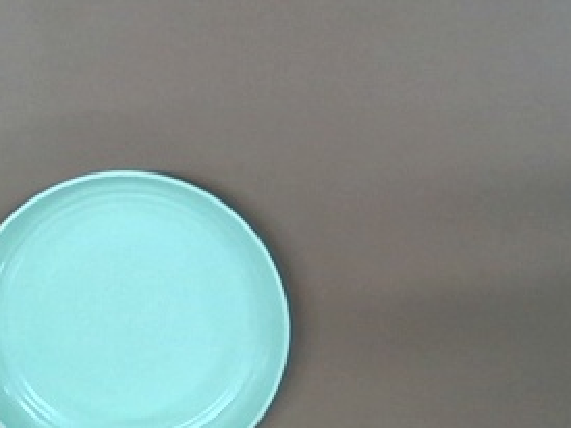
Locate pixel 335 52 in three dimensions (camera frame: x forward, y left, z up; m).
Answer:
(0.490, -0.030, 0.098)

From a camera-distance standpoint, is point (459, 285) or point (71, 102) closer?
point (71, 102)

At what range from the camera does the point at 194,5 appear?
0.478 meters

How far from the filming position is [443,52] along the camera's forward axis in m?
0.495

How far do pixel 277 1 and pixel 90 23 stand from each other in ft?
0.374

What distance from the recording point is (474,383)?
0.535 meters

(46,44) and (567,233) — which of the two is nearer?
(46,44)

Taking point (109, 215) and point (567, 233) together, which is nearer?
point (109, 215)

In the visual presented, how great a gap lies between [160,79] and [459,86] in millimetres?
183

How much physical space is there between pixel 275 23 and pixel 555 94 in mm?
179

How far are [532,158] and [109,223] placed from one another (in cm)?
26.6

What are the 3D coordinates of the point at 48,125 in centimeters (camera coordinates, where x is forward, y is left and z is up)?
(48.5, 14.6, 5.4)

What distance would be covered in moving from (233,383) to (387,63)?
8.70 inches

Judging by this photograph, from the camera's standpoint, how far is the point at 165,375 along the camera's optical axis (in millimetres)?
513

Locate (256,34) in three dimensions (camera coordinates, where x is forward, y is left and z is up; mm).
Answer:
(484, 18, 109)

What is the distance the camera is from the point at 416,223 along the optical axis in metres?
0.513

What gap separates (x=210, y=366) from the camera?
51.3 centimetres

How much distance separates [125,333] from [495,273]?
0.779ft

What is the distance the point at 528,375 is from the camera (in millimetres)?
536

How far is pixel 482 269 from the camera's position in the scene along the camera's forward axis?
521mm

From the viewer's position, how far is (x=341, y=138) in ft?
1.639
